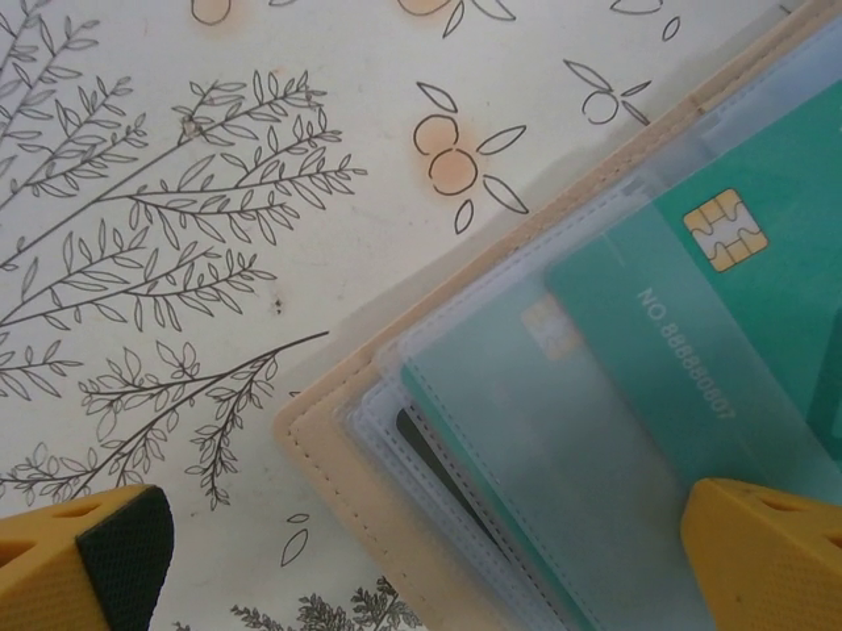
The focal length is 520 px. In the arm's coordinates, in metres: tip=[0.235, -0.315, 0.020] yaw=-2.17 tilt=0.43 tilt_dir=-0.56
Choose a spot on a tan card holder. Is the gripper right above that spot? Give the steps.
Tan card holder: pixel (428, 571)
Going straight down, the gripper lands at: (426, 503)
Offset right in the image ≈ 0.000 m
Offset up in the image ≈ -0.018 m
Image right, in the arm's axes = (cos(yaw), sin(yaw)) = (cos(-2.17), sin(-2.17)) = (-0.564, -0.826)
Image up, in the arm's axes = (-sin(yaw), cos(yaw)) = (0.826, -0.564)
Move = offset right × image right + offset up × image up = 0.000 × (-0.564, -0.826) + (-0.018) × (0.826, -0.564) = (-0.015, 0.010) m
New position = tip + move = (0.235, -0.315) + (-0.015, 0.010) = (0.220, -0.305) m
Length of the move = √((-0.015)² + 0.010²) = 0.018 m
Lined up (within 0.02 m)? 0.018 < 0.02, so yes
